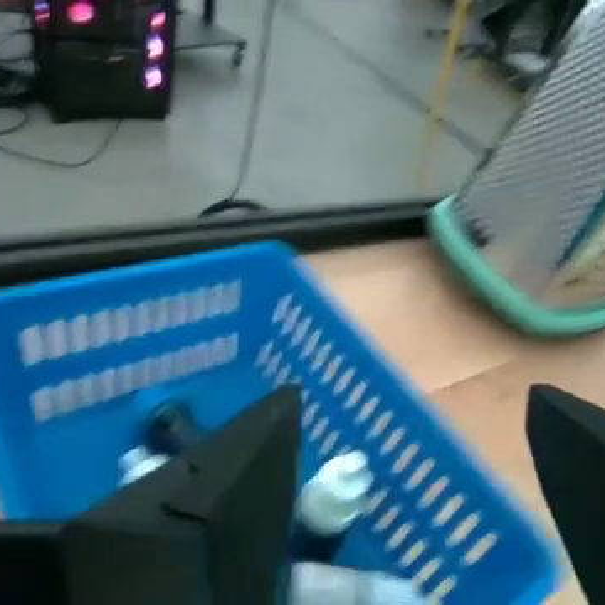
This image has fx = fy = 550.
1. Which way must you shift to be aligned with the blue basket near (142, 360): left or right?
Left
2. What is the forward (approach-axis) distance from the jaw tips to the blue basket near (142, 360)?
8.7 cm
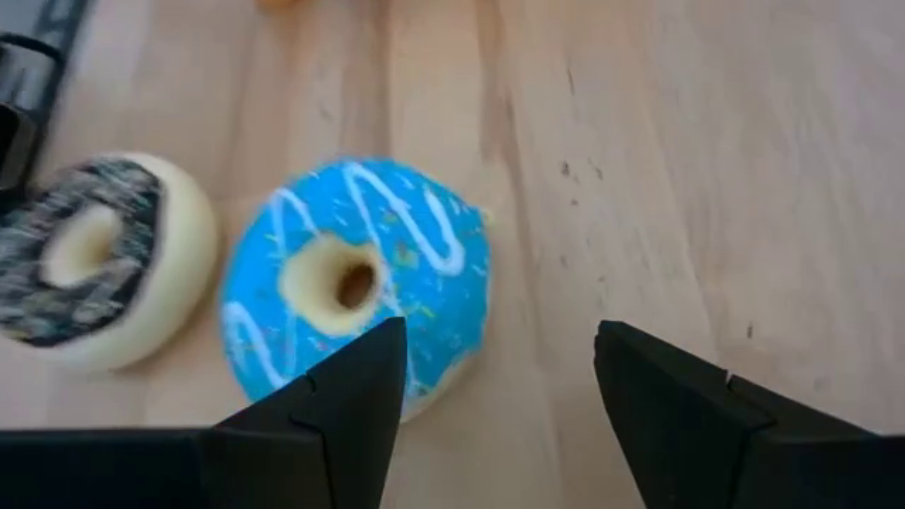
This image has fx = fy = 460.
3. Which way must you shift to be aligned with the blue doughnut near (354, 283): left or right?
Left
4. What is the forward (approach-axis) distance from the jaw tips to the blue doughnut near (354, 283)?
3.8 cm
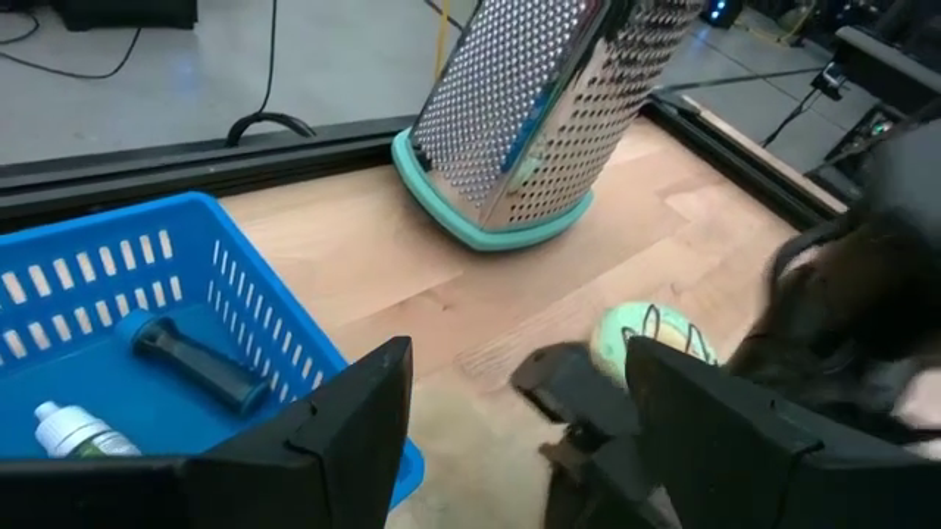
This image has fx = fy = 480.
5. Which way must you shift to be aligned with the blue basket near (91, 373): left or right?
Left
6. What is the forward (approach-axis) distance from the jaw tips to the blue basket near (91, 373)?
7.0 cm
